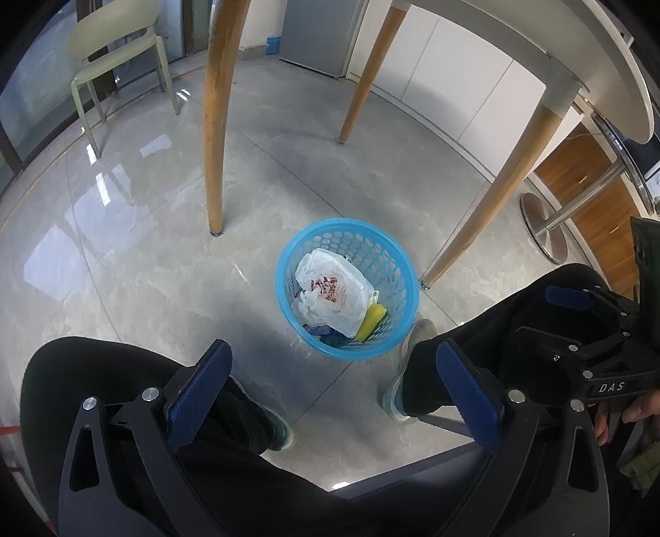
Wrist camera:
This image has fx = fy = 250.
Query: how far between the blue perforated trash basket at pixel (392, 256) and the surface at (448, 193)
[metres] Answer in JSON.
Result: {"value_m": 0.665}
